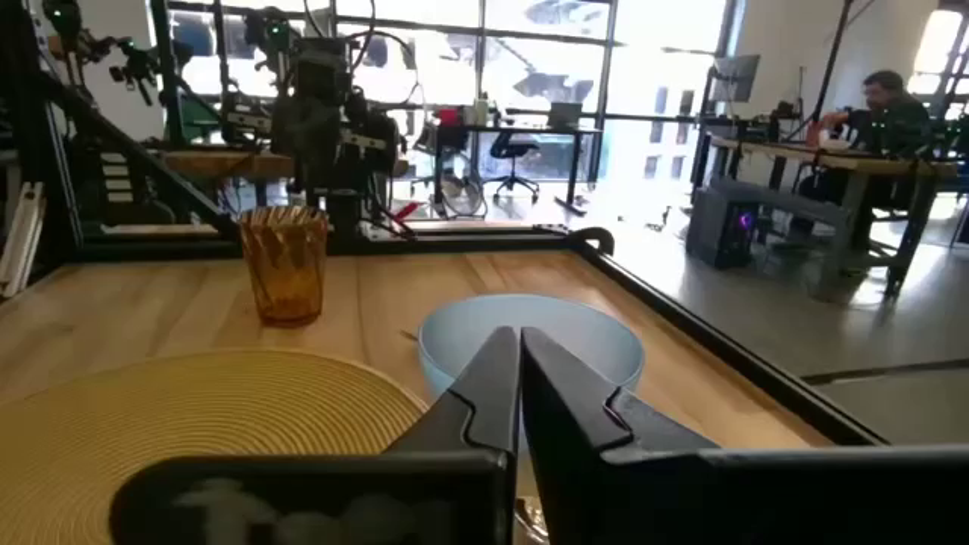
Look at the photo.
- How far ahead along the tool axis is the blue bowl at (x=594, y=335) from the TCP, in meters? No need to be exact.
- 0.28 meters.
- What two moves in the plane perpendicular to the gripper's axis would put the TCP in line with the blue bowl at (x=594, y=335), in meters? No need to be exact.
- 0.09 meters right / 0.15 meters down.
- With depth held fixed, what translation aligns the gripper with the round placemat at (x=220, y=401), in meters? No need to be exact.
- 0.21 meters left / 0.18 meters down.
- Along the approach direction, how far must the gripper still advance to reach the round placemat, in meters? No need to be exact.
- 0.23 meters.
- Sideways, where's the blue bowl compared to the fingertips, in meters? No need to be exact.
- 0.09 meters right.
